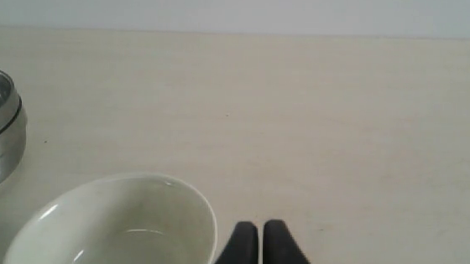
Q1. From fingertips to the white bowl at (111, 256), what's the distance?
A1. Looks like 0.226m.

